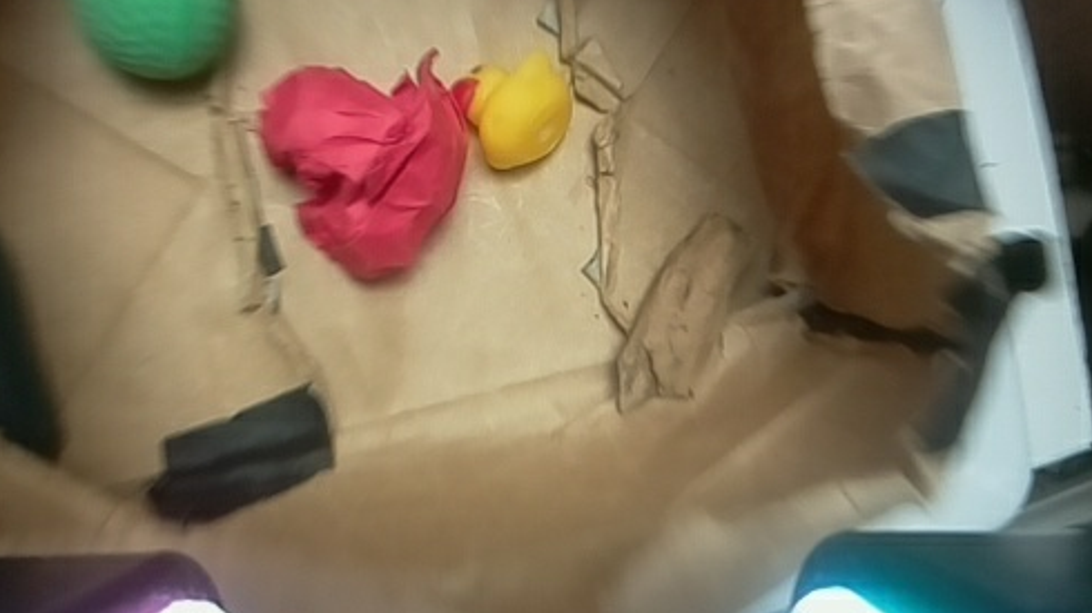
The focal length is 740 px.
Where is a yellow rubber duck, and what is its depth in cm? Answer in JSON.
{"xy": [522, 108], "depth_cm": 21.5}
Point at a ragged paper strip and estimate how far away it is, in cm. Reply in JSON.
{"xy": [596, 108], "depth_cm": 23.3}
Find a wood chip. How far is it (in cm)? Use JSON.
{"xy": [685, 313], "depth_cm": 23.3}
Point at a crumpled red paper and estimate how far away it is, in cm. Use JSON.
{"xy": [362, 166], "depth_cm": 19.2}
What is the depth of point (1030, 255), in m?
0.126
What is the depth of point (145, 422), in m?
0.208
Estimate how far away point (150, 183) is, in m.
0.207
